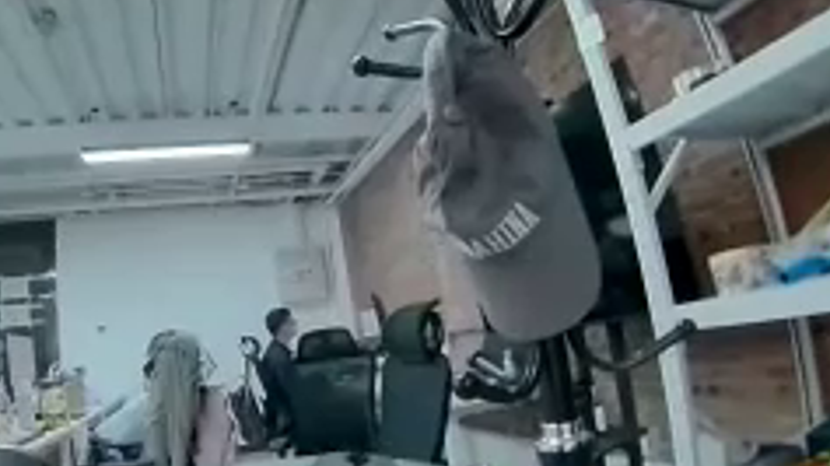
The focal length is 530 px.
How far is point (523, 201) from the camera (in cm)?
40.2
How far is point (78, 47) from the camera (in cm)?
278.0
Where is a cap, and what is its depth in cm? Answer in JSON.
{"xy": [502, 201], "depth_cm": 40.1}
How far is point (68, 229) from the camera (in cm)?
453.7
